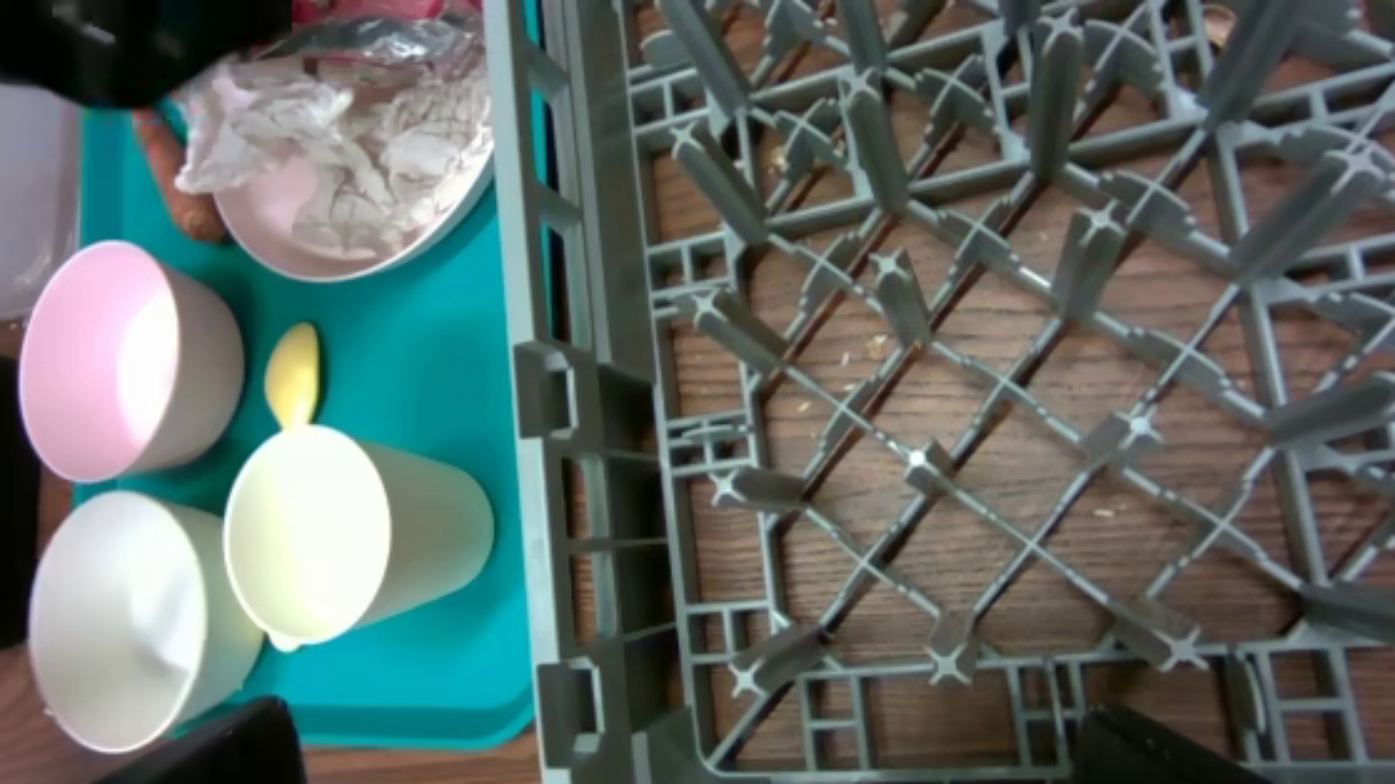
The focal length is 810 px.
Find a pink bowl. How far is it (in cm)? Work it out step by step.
Location: (118, 363)
Edges: (18, 362), (243, 362)
Size in pixels = 243 − 18 = 225 px
Physical size ≈ 11.9 cm
Depth = focal length × physical size ÷ size in pixels = 810 × 11.9 ÷ 225 = 42.8 cm
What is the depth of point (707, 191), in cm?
26.8
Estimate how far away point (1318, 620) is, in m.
0.232
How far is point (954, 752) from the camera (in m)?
0.281
